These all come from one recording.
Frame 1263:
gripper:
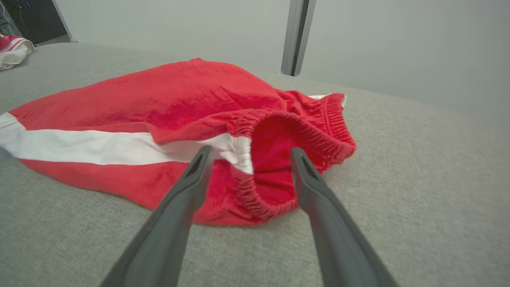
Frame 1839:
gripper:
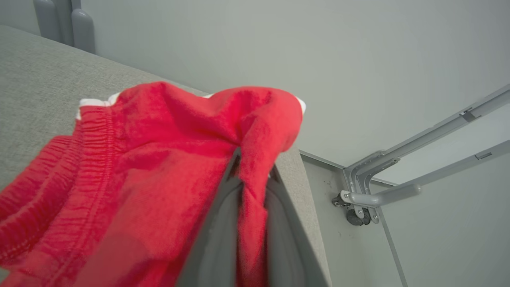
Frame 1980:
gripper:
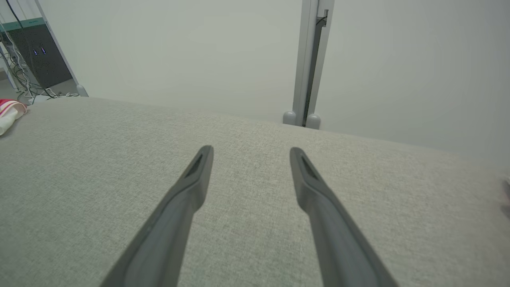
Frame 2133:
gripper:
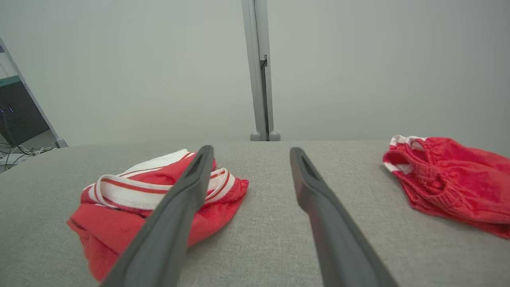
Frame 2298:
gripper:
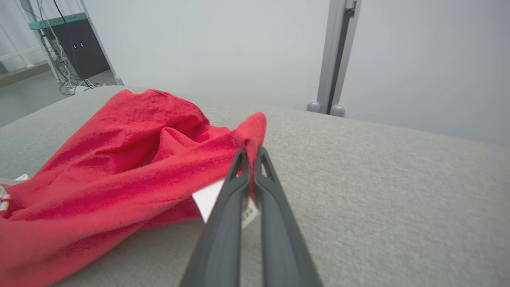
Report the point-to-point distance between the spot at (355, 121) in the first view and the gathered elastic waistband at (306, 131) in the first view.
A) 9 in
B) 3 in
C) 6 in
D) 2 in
C) 6 in
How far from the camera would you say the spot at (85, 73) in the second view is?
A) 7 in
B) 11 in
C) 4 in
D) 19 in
A) 7 in
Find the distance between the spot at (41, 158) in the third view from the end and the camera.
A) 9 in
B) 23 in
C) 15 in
A) 9 in
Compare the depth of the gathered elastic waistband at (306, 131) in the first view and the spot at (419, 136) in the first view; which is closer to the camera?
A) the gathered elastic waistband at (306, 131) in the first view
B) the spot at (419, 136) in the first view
A) the gathered elastic waistband at (306, 131) in the first view
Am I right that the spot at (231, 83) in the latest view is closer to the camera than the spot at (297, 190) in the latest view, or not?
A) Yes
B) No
B) No
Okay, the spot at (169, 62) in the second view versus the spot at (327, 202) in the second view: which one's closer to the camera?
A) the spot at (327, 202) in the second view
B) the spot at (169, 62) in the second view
B) the spot at (169, 62) in the second view
